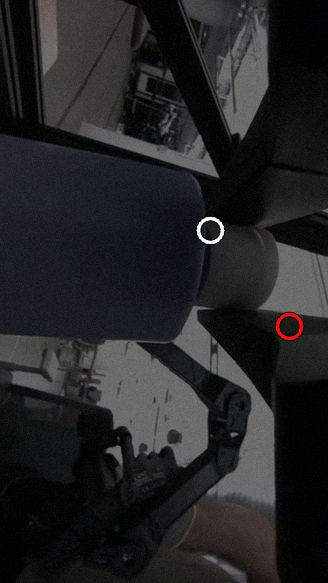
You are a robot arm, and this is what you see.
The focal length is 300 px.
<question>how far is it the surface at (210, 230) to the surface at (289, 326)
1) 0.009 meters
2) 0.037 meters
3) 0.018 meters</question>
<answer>2</answer>
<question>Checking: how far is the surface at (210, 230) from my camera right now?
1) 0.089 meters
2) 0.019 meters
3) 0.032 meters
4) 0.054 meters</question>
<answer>1</answer>
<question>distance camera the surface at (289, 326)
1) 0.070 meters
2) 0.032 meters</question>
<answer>1</answer>
